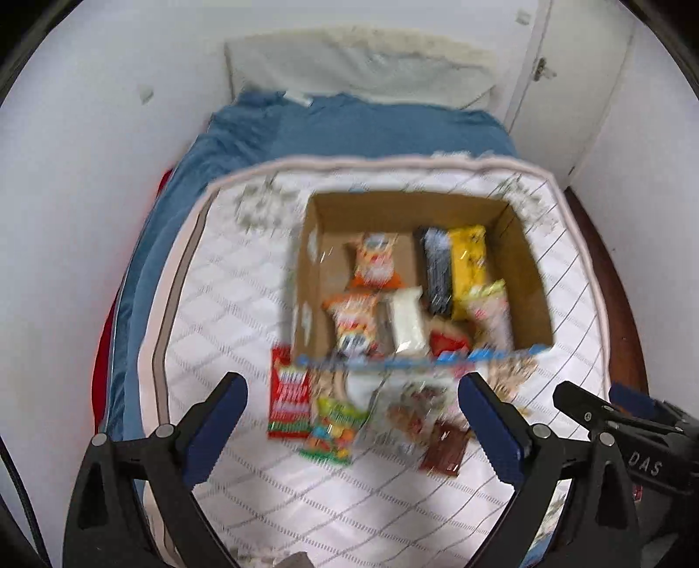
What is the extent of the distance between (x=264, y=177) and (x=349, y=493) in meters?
0.572

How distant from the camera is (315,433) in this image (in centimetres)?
32.6

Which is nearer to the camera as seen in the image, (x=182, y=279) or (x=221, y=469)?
(x=221, y=469)

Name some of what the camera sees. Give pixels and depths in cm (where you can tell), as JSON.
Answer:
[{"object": "pillow", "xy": [358, 65], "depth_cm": 101.5}, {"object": "red pack", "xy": [289, 404], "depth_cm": 33.7}, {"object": "door", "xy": [563, 78]}, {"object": "brown cardboard box", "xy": [531, 278], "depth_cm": 33.7}, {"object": "green candy pack", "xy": [333, 431], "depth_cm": 33.3}, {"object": "yellow-and-black pack", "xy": [456, 267], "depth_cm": 39.4}]

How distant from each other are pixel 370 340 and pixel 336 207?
0.697 feet

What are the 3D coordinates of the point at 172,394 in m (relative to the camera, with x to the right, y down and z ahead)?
(-0.264, 0.147, 0.312)

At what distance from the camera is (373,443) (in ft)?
1.085

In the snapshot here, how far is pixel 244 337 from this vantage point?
0.362m

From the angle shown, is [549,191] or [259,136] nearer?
[549,191]

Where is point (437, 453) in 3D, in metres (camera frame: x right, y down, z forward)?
(0.127, 0.231, 0.326)

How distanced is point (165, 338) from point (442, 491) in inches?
18.69

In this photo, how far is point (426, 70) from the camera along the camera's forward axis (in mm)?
1007

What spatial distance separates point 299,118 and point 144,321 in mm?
1055

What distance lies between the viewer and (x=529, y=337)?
0.330 m

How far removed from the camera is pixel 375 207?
1.343ft

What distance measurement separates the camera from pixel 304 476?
0.294 m

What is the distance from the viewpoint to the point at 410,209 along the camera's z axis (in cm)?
41.1
